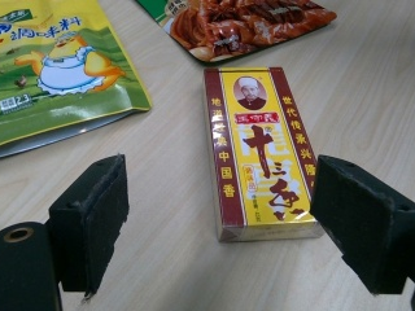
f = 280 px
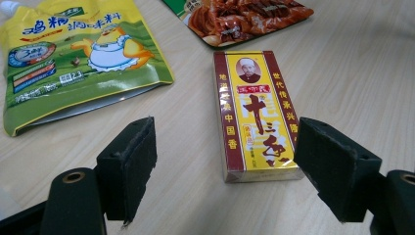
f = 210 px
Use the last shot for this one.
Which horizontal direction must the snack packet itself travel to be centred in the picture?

Right.

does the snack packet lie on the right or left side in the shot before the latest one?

Left.

